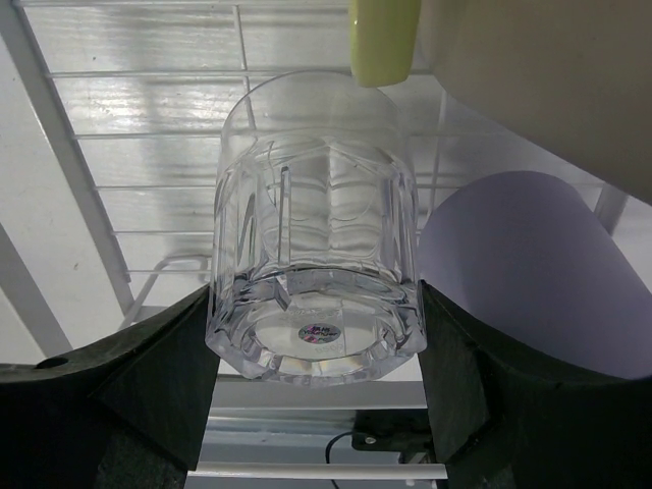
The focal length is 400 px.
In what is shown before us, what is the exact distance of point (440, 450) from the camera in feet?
0.359

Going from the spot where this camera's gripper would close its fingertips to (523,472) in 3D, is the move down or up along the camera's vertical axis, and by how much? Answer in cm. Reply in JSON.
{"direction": "down", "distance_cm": 2.0}

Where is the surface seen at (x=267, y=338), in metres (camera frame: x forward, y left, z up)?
(0.122, 0.020, -0.029)

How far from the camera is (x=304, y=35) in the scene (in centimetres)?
19.6

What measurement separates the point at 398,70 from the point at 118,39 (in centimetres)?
16.2

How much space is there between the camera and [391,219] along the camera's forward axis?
126 mm

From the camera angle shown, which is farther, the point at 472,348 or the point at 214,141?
the point at 214,141

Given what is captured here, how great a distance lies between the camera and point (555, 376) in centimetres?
6.6

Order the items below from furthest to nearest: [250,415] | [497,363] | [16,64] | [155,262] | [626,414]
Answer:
[250,415], [155,262], [16,64], [497,363], [626,414]

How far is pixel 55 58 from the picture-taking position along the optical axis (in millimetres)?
201

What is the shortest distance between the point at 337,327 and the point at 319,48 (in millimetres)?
145

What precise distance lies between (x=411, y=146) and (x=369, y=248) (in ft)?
0.406

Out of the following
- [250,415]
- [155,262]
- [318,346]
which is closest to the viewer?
[318,346]

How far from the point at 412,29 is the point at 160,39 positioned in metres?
0.154

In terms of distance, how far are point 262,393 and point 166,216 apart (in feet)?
0.607

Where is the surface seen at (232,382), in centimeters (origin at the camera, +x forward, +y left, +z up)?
(34.4, 8.8, -12.1)

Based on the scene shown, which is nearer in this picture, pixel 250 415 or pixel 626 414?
pixel 626 414

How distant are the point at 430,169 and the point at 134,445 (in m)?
0.202

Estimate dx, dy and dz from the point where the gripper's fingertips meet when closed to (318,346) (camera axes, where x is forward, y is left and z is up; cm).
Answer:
(-2.3, 0.0, -1.4)

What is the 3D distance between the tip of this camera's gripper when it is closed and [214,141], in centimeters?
12.5

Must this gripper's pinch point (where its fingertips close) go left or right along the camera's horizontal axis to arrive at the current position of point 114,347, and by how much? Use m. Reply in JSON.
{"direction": "left", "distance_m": 0.042}

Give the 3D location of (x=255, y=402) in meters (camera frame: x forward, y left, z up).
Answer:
(0.359, 0.071, -0.145)

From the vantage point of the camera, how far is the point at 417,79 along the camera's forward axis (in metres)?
0.208

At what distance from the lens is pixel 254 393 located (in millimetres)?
353

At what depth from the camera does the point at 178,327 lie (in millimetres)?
102

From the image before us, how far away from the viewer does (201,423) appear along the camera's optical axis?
0.118m

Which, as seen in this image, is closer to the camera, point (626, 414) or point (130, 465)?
point (626, 414)
